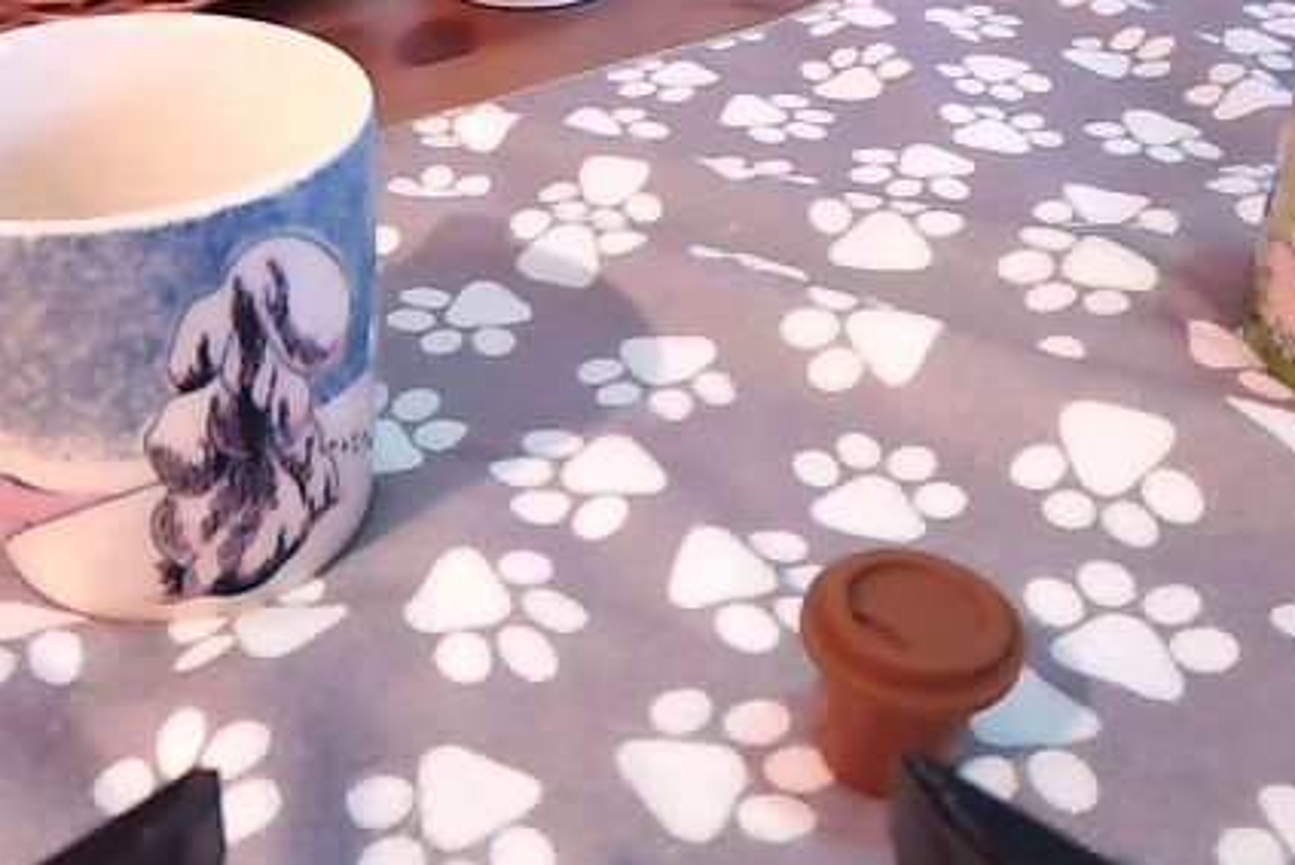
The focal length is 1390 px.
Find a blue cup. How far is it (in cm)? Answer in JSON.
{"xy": [120, 301], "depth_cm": 18.9}
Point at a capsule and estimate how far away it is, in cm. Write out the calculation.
Location: (908, 661)
Edges: (817, 719), (979, 575)
Size in pixels = √((979 − 817)² + (719 − 575)²) = 217 px
True size ≈ 3.1 cm
Depth = focal length × true size / size in pixels = 1390 × 3.1 / 217 = 19.9 cm
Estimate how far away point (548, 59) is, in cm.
42.5
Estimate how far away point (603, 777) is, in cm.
20.9
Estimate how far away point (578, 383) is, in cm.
28.7
